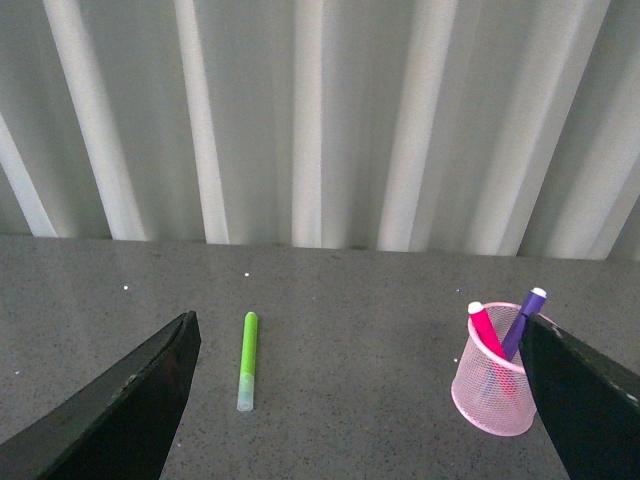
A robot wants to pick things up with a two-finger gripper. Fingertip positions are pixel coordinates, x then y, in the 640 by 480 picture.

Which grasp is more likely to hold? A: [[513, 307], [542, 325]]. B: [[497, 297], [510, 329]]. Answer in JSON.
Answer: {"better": "A", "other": "misses"}

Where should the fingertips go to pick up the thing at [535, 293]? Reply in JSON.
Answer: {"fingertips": [[515, 320], [537, 311]]}

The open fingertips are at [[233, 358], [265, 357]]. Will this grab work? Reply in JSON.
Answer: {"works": true}

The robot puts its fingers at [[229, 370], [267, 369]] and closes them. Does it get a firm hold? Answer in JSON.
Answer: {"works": true}

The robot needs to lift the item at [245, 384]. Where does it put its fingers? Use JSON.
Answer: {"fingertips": [[233, 358], [266, 357]]}

